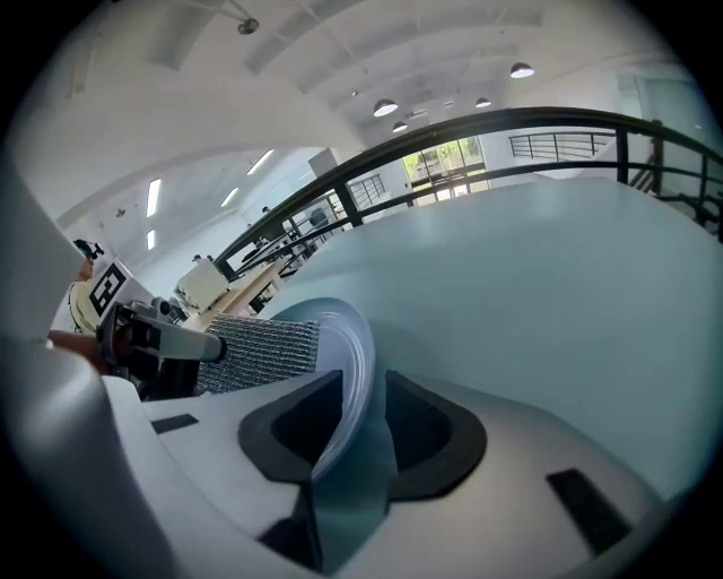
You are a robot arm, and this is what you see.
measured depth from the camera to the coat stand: No coat stand in view
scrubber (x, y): (260, 353)
